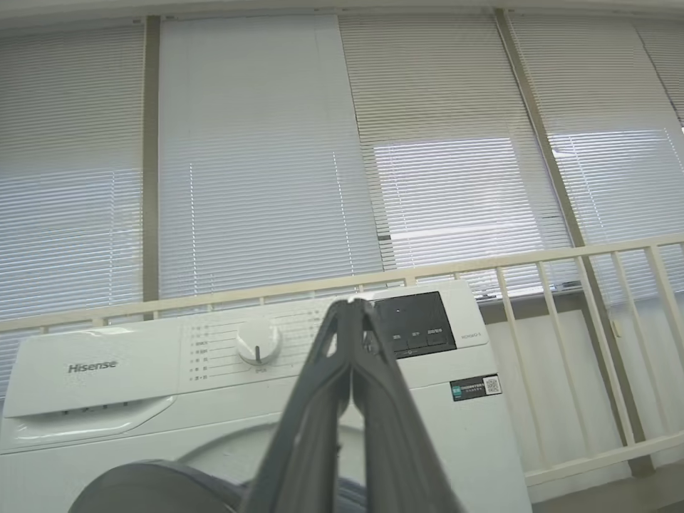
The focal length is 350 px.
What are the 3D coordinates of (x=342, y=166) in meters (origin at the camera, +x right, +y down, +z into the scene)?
(0.004, -0.337, 1.325)

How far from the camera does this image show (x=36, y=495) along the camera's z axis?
372mm

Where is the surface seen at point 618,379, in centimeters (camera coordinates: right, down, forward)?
(103.1, 46.0, 124.9)

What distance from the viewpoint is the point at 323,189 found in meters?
1.295

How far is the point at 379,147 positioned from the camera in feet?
4.425

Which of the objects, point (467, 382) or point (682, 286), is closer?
point (467, 382)

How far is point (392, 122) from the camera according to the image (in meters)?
1.381

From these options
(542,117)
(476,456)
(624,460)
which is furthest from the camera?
(542,117)

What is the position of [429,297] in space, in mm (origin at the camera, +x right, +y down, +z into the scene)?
(115, 55, 459)

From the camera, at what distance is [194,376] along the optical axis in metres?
0.422

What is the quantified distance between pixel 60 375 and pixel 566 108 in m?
1.800

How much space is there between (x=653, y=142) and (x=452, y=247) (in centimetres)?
105.9

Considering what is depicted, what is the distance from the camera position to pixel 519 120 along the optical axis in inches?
54.64

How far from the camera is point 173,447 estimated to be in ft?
1.273

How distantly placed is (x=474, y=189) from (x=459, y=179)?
0.067 metres

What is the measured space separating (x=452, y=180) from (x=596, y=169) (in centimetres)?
60.8

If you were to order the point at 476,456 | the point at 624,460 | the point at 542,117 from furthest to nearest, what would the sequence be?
the point at 542,117 → the point at 624,460 → the point at 476,456

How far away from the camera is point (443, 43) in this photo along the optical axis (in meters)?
1.500

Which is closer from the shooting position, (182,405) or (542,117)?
(182,405)

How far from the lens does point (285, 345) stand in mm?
434

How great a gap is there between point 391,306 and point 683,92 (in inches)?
79.42

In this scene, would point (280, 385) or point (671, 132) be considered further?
point (671, 132)

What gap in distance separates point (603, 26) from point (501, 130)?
909 millimetres
